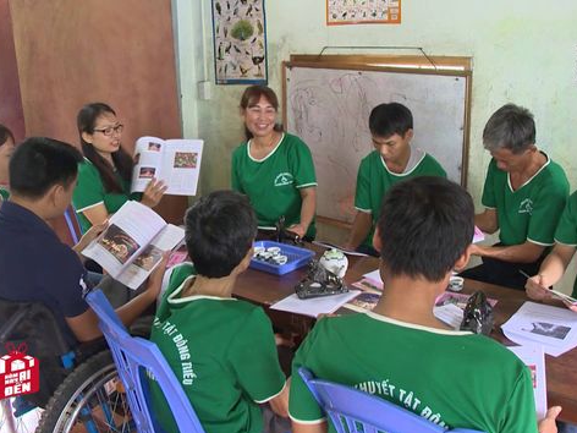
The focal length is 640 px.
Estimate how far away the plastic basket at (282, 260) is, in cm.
230.3
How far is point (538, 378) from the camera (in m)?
1.547
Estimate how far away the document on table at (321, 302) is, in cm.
194.5
